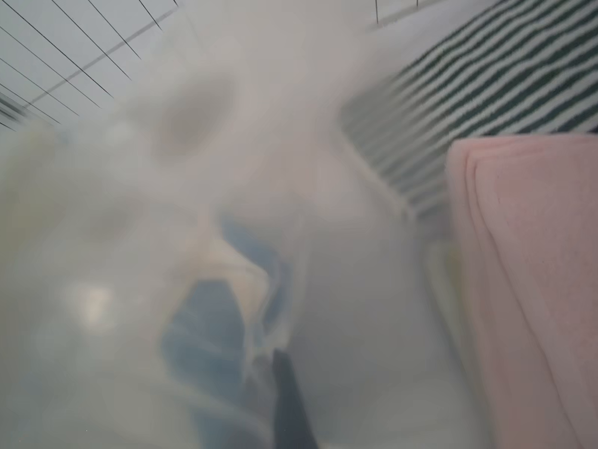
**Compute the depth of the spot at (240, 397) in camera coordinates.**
276 mm

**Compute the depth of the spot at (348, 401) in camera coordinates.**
248 mm

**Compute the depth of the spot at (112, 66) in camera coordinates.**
462 mm

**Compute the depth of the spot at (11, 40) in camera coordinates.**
417 mm

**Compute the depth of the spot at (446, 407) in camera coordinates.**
225 mm

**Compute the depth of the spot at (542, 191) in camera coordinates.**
213 mm

